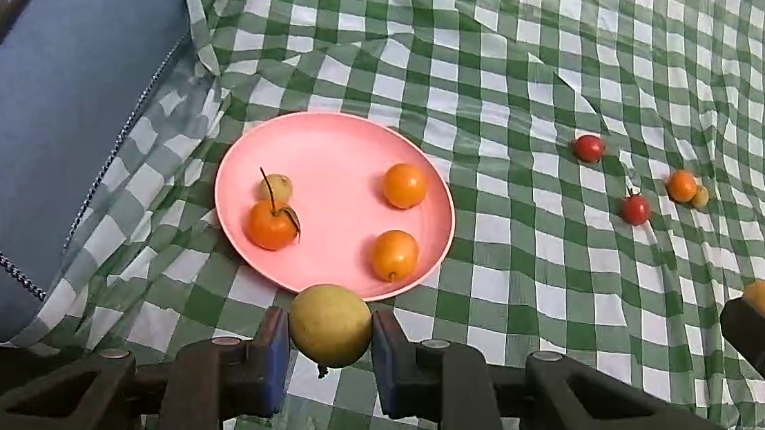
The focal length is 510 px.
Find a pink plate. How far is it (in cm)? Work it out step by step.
Position in the image: (336, 159)
Edge pixels: (215, 190), (453, 218)
Span in pixels = sqrt((453 - 215)^2 + (218 - 190)^2) = 240 px
Real span ≈ 19.8 cm
Depth = focal length * real span / span in pixels = 510 * 19.8 / 240 = 42.1 cm
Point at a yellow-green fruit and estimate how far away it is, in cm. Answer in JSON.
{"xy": [328, 318], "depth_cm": 13.0}
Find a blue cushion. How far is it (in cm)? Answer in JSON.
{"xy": [10, 134], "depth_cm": 26.5}
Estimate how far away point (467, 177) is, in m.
0.491
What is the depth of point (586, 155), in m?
0.525
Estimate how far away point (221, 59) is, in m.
0.540
